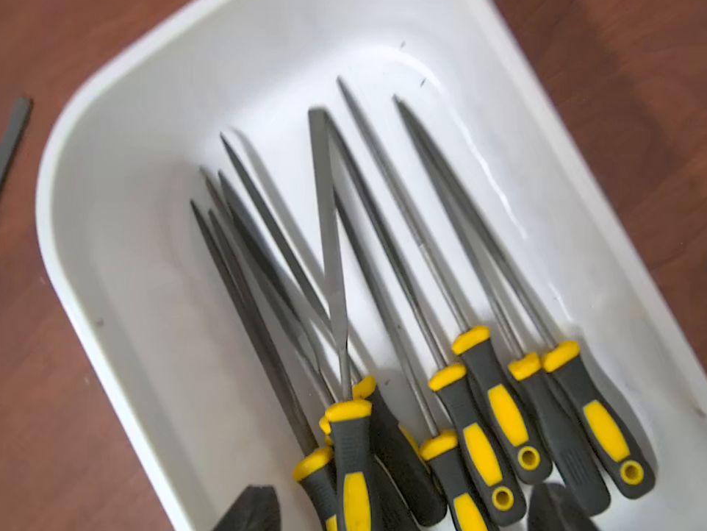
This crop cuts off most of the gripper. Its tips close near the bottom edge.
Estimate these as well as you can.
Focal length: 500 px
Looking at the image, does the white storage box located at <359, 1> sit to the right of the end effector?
No
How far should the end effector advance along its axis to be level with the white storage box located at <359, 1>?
Close to 5 inches.
